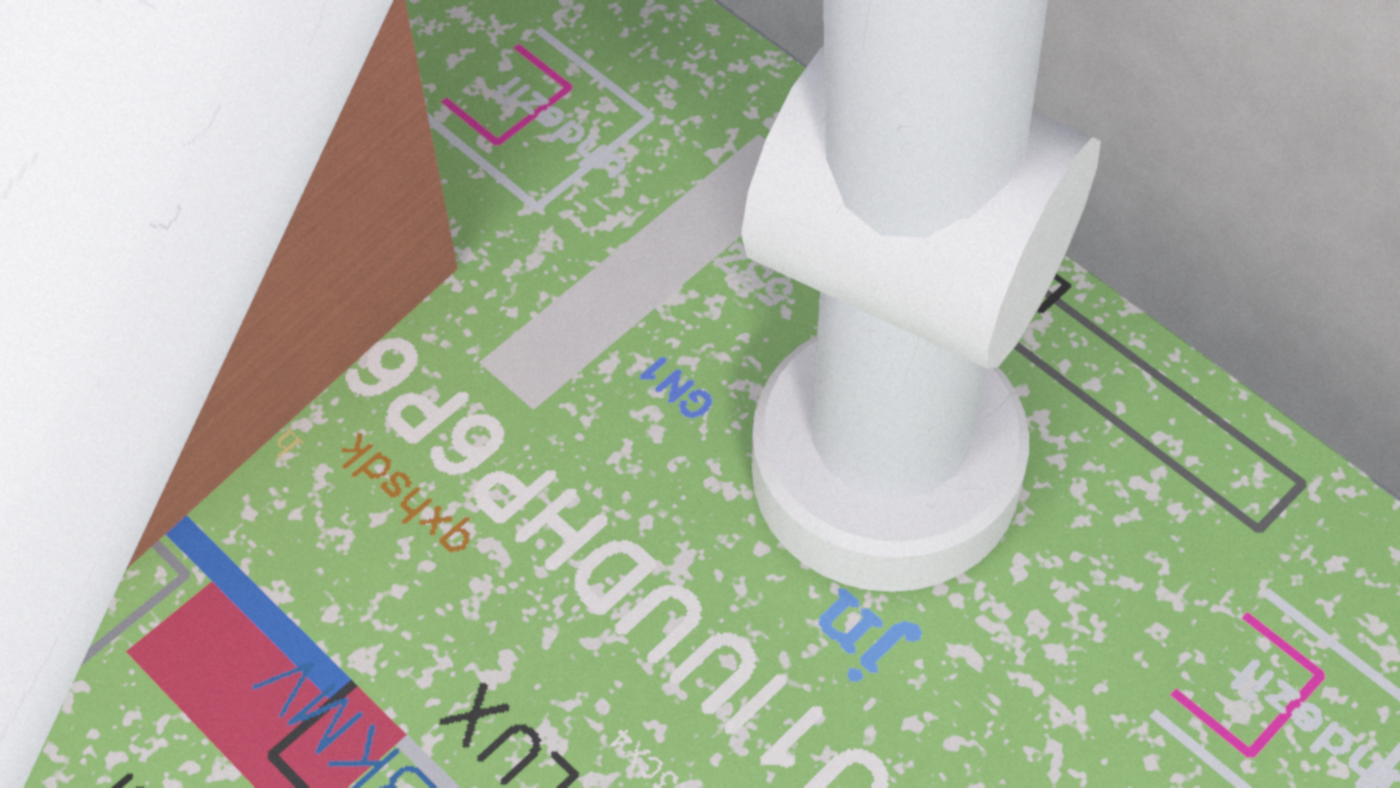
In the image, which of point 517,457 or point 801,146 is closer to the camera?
point 801,146

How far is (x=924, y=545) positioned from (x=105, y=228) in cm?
55.8

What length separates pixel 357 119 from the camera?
706 mm

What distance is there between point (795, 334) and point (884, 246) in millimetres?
211

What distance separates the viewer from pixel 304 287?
2.426 feet

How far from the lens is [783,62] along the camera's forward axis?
0.88 m

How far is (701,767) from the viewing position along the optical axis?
71.0 cm

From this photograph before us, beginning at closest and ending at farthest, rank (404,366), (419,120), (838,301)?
(838,301) < (419,120) < (404,366)

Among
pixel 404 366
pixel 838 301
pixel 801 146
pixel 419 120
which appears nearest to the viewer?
pixel 801 146

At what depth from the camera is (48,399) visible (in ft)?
0.58

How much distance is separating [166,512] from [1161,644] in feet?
1.19

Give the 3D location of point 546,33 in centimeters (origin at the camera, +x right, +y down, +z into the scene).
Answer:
(-6.6, -15.5, 88.5)

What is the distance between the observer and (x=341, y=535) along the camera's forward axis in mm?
759

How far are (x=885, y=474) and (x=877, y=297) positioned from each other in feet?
0.39

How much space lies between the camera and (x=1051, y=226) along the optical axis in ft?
1.98

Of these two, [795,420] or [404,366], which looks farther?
[404,366]

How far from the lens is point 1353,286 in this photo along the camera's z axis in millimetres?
1236

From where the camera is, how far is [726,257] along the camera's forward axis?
2.697 ft

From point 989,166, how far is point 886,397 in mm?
124

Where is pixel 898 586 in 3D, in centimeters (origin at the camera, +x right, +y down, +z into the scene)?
(7.1, 6.9, 73.6)

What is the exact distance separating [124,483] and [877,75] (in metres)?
0.36

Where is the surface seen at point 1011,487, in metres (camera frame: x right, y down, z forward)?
(0.110, 0.033, 0.728)
